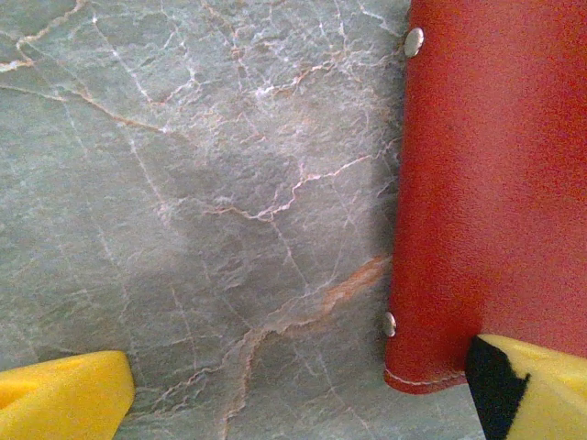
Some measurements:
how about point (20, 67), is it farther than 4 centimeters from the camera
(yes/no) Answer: Yes.
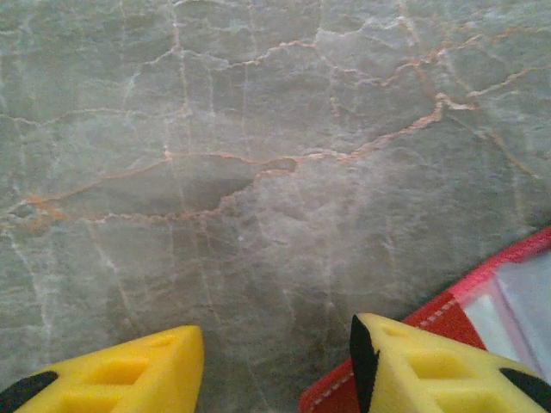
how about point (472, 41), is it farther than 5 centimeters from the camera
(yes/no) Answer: Yes.
